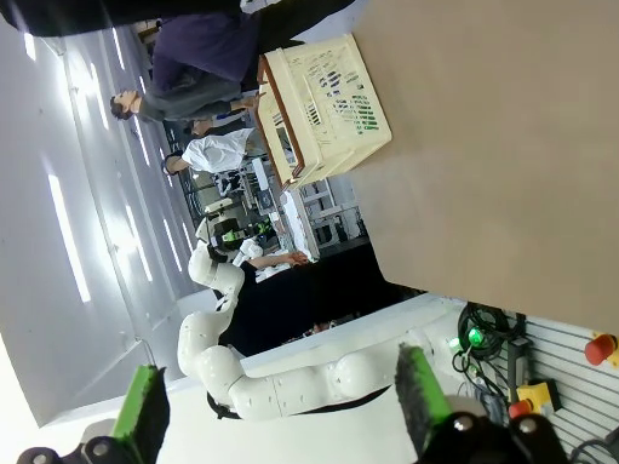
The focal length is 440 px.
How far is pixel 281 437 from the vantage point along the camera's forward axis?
6.315ft

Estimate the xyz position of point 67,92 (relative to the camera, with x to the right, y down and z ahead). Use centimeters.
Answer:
(-238.6, -141.0, 371.1)

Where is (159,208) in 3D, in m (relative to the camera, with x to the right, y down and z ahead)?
(-2.036, -0.322, 5.673)

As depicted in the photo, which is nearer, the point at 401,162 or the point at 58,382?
the point at 401,162

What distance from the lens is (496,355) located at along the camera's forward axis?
3.047 ft

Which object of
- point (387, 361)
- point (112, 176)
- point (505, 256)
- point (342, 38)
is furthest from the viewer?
point (112, 176)

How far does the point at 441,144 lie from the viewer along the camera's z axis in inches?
27.86

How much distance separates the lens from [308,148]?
0.851 metres

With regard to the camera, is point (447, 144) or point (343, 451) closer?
point (447, 144)

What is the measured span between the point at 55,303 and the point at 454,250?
8.670ft

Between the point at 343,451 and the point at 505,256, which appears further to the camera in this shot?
the point at 343,451

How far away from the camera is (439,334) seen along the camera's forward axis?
3.424 feet

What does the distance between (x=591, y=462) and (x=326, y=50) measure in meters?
1.004

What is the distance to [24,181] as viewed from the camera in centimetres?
252.0

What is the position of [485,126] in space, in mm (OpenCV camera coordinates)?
(248, -149, 568)

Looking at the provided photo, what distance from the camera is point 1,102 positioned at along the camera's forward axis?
2.351 m

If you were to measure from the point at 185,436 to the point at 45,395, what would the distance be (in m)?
0.905

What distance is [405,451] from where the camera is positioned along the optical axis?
203.7 cm

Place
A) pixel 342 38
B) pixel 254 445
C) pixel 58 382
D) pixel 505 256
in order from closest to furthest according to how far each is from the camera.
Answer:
1. pixel 505 256
2. pixel 342 38
3. pixel 254 445
4. pixel 58 382

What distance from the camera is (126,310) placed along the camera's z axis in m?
3.817

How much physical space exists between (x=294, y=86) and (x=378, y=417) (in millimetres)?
1723

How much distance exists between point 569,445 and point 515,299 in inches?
16.74

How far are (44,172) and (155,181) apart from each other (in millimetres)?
2771
